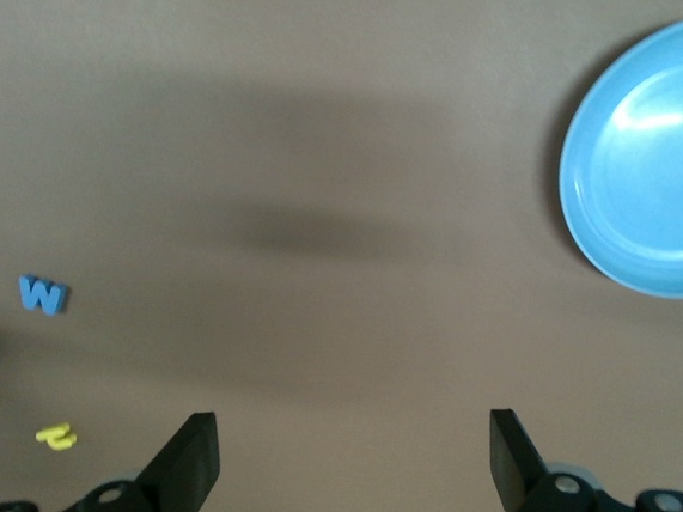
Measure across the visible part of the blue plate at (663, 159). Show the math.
True span ≈ 18.9 cm
Edge pixels: (662, 30), (662, 296)
Span in pixels = 296 - 30 = 266 px
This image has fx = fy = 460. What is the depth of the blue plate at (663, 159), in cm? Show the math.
Depth = focal length · true span / span in pixels = 460 · 18.9 / 266 = 32.7 cm
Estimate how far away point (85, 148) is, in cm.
37.6
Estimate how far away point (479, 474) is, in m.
0.450
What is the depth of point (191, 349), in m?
0.430
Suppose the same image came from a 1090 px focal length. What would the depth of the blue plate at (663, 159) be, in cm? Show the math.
Depth = focal length · true span / span in pixels = 1090 · 18.9 / 266 = 77.4 cm
